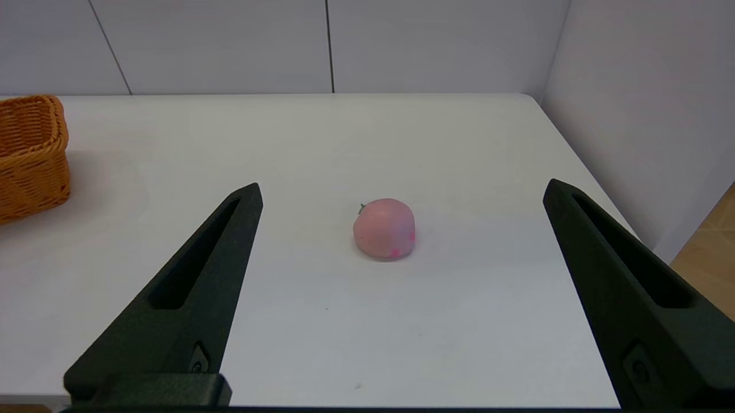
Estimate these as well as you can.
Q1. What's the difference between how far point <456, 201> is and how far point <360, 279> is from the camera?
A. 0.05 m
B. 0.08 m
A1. B

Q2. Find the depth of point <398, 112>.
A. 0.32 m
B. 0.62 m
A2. B

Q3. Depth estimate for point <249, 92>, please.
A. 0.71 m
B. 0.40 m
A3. A

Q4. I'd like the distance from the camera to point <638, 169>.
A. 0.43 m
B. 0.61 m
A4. A

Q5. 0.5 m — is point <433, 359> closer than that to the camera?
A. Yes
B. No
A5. A

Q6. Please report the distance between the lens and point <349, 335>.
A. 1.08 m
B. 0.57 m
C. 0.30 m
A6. C

